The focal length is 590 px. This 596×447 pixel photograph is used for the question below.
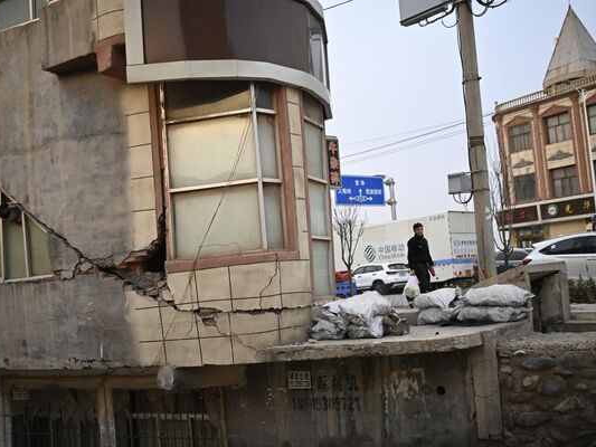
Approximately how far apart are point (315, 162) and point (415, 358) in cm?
286

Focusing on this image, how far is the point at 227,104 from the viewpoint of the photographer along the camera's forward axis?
265 inches

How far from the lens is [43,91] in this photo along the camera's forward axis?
7650 mm

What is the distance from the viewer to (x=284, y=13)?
6936mm

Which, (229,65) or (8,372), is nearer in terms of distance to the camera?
(229,65)

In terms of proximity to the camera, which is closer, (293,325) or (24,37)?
(293,325)

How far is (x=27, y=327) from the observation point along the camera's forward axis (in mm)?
7684

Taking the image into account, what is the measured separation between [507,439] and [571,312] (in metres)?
2.73

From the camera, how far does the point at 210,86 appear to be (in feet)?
22.2

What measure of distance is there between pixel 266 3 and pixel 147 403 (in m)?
5.25

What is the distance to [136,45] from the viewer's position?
6530mm

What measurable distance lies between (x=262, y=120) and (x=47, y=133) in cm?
291

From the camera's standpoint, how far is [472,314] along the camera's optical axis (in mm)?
6835

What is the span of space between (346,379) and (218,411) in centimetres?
174

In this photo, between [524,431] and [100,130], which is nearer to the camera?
[524,431]

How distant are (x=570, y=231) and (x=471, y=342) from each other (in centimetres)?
3587

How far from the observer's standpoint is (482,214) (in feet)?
30.5

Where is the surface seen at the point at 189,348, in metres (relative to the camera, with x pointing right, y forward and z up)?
(-1.20, 6.57, -1.38)

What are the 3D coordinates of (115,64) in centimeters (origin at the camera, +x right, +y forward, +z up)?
(-207, 672, 181)

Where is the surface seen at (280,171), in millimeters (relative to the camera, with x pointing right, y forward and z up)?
(-205, 6788, 597)

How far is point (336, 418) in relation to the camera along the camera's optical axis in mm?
6593
